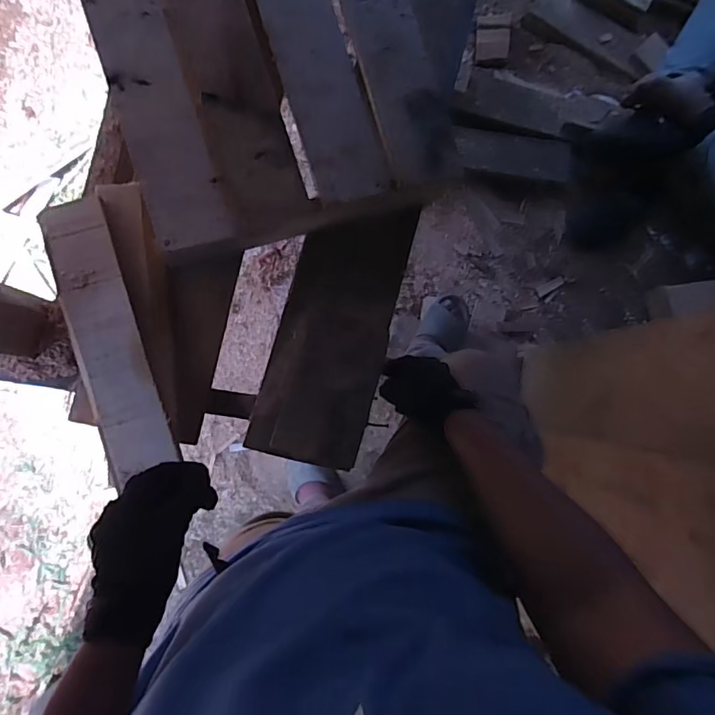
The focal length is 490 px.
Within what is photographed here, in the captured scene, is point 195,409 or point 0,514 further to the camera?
point 0,514

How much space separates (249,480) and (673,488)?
1130 millimetres

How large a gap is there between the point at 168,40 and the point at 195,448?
113.4 centimetres

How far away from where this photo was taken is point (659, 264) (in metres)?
1.511

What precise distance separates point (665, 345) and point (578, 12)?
1277mm

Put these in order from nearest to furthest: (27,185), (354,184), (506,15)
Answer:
(354,184), (506,15), (27,185)

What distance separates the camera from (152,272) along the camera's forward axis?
2.151 ft

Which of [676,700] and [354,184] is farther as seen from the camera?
[354,184]

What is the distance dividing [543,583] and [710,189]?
1496 mm

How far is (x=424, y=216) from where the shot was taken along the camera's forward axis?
1454 millimetres

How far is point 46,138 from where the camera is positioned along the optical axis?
1958 millimetres

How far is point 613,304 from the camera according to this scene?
152.7 centimetres

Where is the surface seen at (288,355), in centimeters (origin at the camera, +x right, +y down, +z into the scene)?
(-9.6, -0.3, 68.3)

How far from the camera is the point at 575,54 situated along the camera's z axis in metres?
1.494

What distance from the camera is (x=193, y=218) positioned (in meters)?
0.598

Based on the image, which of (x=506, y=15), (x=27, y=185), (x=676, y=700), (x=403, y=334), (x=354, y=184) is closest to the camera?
(x=676, y=700)

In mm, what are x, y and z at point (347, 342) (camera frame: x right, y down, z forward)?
(-14, -21, 684)

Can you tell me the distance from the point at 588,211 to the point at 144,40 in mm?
1330

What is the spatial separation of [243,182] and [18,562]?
5.144ft

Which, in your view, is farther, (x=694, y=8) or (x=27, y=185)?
(x=27, y=185)

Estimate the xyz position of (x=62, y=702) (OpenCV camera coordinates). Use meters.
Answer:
(-0.230, 0.269, 0.381)

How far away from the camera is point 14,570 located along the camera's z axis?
153.4cm

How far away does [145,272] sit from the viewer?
649 mm
